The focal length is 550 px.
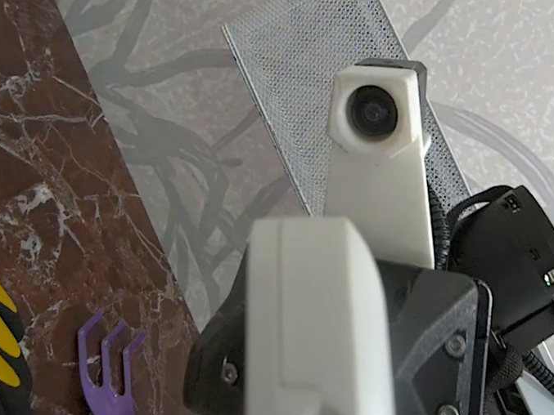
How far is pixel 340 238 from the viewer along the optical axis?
6.9 centimetres

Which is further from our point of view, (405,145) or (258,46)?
(258,46)

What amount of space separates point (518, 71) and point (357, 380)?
696 millimetres

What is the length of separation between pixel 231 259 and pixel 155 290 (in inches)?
5.17

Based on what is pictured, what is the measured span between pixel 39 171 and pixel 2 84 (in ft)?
0.286

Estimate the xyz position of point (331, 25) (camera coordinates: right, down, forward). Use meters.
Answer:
(0.067, -0.203, 0.631)

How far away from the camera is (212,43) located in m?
0.741

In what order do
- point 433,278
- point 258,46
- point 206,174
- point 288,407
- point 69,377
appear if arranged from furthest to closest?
point 206,174
point 258,46
point 69,377
point 433,278
point 288,407

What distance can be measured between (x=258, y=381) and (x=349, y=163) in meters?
0.167

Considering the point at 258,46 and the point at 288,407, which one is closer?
the point at 288,407

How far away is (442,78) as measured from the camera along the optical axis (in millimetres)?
685

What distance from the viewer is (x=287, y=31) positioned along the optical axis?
0.635 m

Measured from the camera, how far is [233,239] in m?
0.778

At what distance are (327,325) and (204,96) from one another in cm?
71.3

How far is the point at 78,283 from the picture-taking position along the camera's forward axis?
0.560 meters

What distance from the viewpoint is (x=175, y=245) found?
0.783 m

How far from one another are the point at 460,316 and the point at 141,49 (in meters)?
0.664

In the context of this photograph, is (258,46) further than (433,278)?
Yes

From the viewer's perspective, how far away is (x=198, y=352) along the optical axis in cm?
17.0

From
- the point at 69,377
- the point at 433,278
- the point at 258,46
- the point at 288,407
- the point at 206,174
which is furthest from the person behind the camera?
the point at 206,174

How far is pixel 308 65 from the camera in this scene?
66.7 cm

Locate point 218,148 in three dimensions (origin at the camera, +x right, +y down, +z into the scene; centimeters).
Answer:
(-7.6, -7.9, 76.2)

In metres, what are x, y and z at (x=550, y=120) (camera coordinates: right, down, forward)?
(0.352, -0.103, 0.667)
